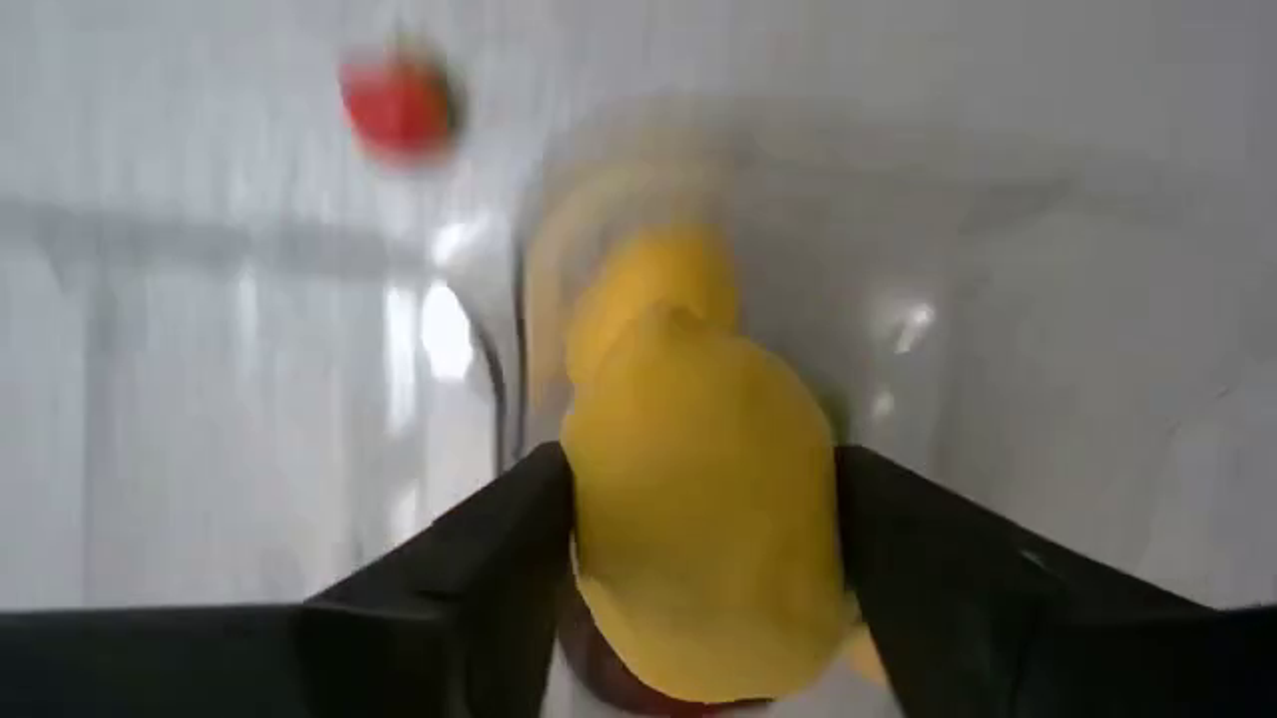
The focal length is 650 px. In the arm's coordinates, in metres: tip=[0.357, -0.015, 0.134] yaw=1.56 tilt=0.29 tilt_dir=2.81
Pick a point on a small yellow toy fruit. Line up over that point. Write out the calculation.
Small yellow toy fruit: at (703, 507)
Spot straight below the gripper: (704, 477)
Offset right in the picture ≈ -0.004 m
Offset up in the picture ≈ 0.000 m
Picture right, in the arm's axes = (cos(yaw), sin(yaw)) = (cos(1.56), sin(1.56)) = (0.011, 1.000)
Picture up, in the arm's axes = (-sin(yaw), cos(yaw)) = (-1.000, 0.011)
Move = offset right × picture right + offset up × picture up = -0.004 × (0.011, 1.000) + 0.000 × (-1.000, 0.011) = (0.000, -0.004) m
New position = tip + move = (0.357, -0.015) + (0.000, -0.004) = (0.357, -0.019) m
Length of the move = √(0.000² + (-0.004)²) = 0.004 m
Lined up already (within 0.02 m)? 0.004 < 0.02, so yes
